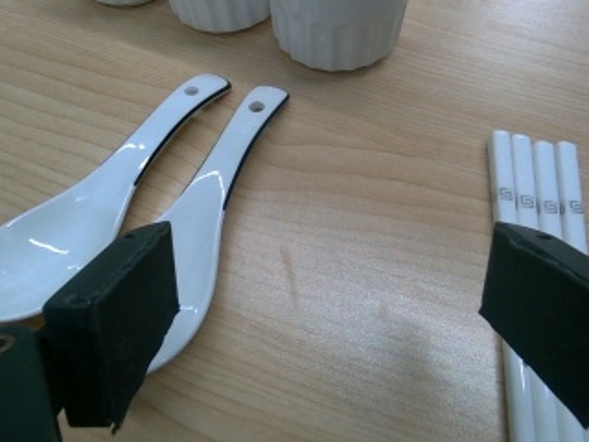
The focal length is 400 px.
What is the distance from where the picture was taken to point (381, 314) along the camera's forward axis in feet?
0.452

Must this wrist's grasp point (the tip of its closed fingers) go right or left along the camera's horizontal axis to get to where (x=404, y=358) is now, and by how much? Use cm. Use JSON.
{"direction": "right", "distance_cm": 2.7}

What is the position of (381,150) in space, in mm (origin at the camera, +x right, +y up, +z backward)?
(37, 30, -169)

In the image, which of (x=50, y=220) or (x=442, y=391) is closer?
(x=442, y=391)

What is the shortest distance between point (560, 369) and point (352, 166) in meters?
0.108

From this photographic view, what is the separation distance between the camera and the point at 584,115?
0.172m

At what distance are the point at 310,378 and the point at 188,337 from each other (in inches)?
1.62

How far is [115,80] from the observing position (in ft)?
0.640

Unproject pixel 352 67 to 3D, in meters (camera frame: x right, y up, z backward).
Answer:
(0.026, 0.070, -0.182)

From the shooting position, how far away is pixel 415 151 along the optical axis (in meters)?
0.168

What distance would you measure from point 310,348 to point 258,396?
22 millimetres

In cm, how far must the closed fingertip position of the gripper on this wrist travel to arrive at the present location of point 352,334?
3.9

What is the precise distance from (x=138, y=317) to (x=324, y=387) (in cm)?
7.3

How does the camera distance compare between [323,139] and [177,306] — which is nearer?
[177,306]

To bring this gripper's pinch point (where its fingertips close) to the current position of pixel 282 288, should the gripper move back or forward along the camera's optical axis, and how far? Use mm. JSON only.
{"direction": "forward", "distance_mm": 31}

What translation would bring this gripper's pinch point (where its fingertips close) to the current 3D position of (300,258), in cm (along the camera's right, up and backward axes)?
(-0.6, -0.6, -3.6)

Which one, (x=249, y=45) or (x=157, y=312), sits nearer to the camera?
(x=157, y=312)

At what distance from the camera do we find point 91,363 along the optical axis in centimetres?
6.5

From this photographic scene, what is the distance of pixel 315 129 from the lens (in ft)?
0.574

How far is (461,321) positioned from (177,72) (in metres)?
0.167

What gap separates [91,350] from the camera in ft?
0.212

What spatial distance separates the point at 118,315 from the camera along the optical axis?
7.0 cm

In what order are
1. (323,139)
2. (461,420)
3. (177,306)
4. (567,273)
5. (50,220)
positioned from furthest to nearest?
(323,139) → (50,220) → (461,420) → (177,306) → (567,273)

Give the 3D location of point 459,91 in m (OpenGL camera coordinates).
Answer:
(0.075, 0.059, -0.181)

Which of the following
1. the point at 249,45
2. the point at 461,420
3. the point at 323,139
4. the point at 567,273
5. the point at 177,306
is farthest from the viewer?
the point at 249,45

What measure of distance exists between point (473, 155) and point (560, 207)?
1.47 inches

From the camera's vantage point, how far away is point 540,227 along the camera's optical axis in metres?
0.144
